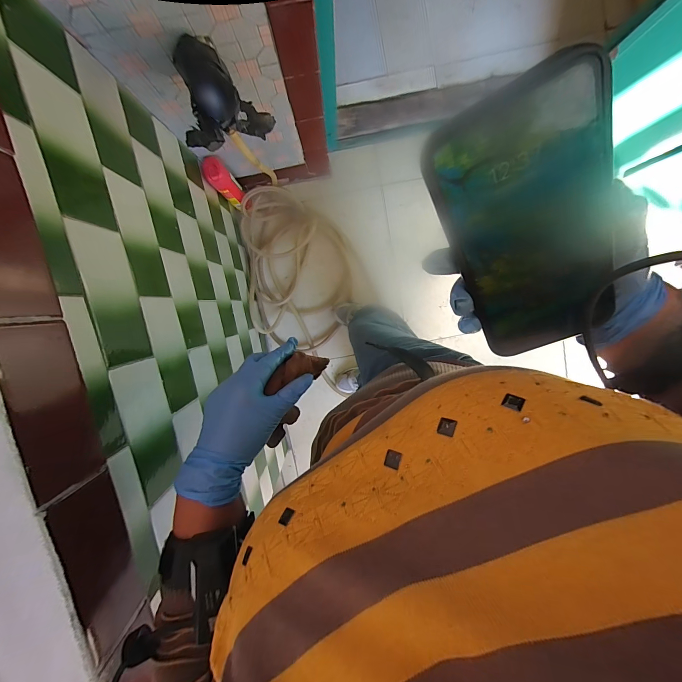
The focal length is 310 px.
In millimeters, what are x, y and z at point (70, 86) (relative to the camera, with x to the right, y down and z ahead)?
(-394, -371, 446)

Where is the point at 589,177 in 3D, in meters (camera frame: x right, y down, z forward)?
(0.122, -0.080, 0.150)

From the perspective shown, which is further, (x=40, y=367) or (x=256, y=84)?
(x=256, y=84)

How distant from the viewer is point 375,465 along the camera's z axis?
0.622ft

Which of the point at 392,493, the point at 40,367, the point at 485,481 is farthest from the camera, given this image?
the point at 40,367

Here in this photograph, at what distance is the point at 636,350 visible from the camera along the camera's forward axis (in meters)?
0.234

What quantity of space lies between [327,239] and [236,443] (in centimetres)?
105.4

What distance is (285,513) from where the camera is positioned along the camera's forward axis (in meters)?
0.195

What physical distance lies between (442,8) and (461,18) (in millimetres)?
82

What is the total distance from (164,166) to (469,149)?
768mm

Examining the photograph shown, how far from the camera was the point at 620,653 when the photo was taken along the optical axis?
0.098m

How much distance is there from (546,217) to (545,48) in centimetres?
162.7

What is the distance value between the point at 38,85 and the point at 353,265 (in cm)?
97.3

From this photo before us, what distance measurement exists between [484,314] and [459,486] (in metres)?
0.116

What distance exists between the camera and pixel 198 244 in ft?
2.598

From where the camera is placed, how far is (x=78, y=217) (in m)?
0.416

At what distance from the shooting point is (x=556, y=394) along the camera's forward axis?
0.558 ft

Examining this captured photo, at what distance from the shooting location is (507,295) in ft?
0.665

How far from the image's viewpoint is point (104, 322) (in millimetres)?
426

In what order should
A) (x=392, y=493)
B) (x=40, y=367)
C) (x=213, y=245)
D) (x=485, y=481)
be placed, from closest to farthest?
(x=485, y=481) → (x=392, y=493) → (x=40, y=367) → (x=213, y=245)

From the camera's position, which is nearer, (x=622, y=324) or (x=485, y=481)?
(x=485, y=481)

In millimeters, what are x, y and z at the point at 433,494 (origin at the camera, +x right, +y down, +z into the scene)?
(48, 80, 160)
